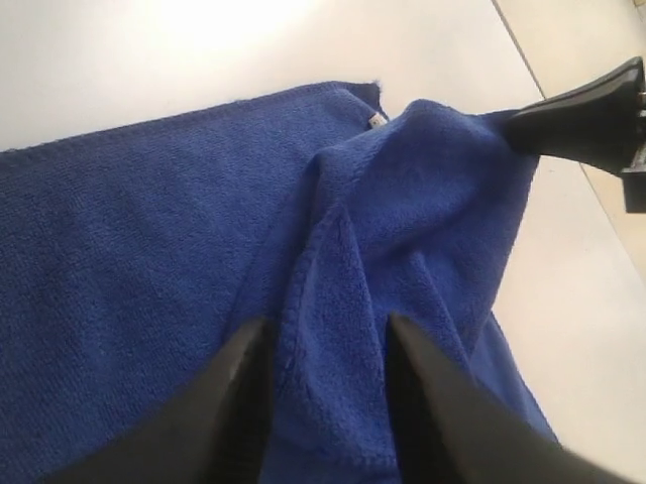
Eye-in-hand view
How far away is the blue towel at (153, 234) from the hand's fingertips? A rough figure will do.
9cm
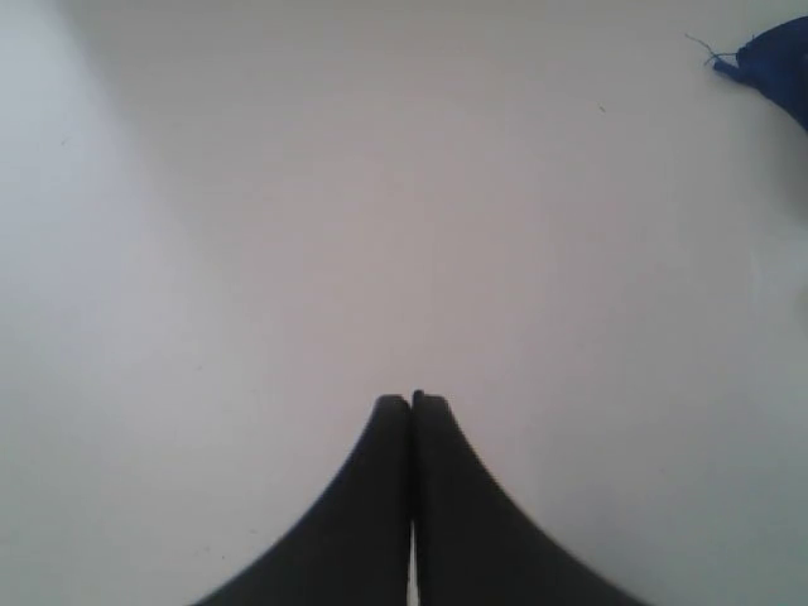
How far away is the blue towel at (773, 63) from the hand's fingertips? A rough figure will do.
38cm
